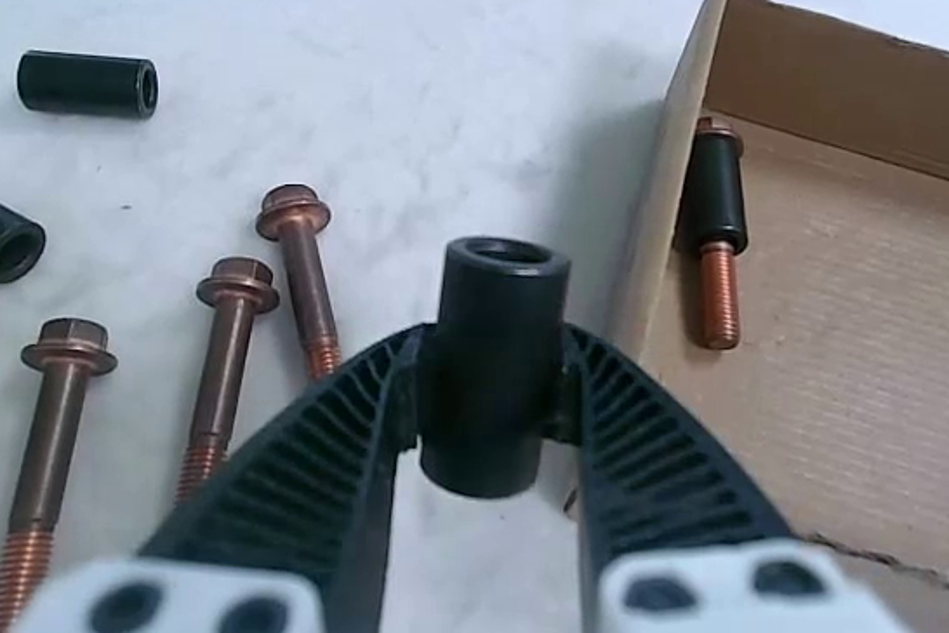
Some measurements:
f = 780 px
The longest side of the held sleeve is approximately 0.042m.
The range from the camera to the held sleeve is 0.117m.
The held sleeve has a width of 0.023m.
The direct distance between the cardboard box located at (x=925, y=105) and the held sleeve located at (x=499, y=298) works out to 0.188m.
